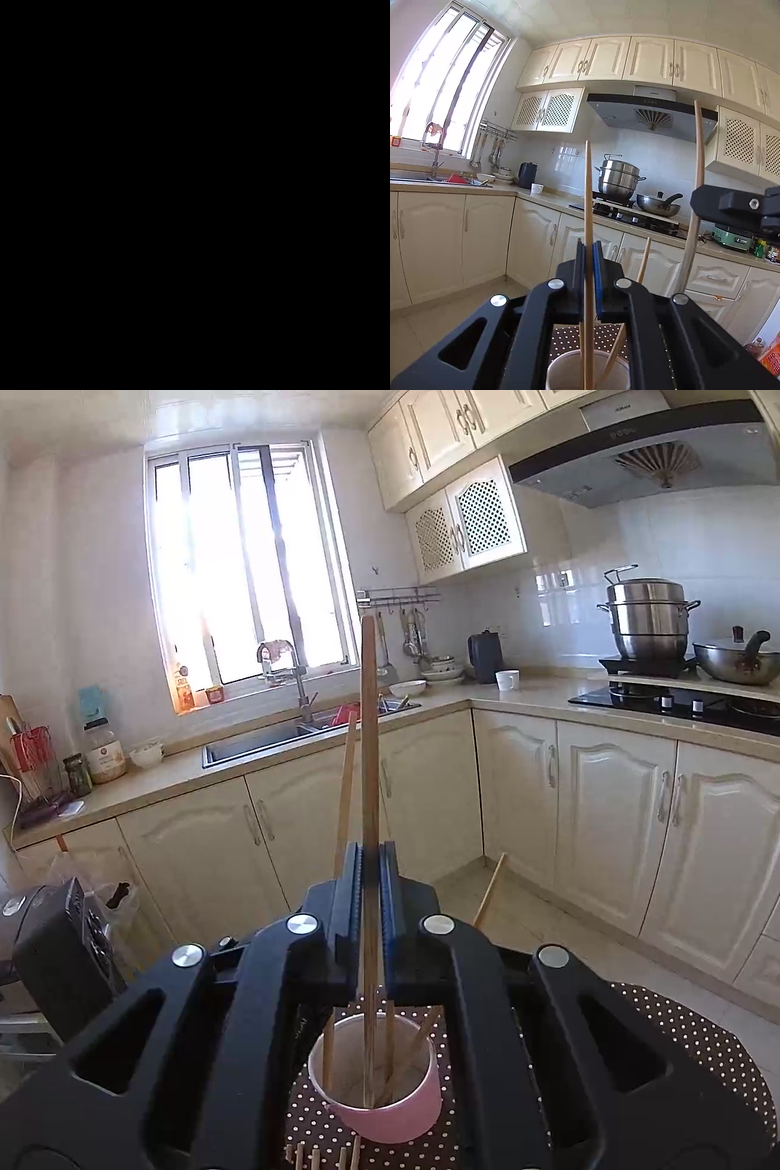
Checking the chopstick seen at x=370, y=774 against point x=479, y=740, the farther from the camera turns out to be point x=479, y=740.
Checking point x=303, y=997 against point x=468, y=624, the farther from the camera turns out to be point x=468, y=624.
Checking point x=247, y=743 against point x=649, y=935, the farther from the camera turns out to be point x=247, y=743.
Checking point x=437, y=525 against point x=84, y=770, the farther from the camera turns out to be point x=437, y=525.
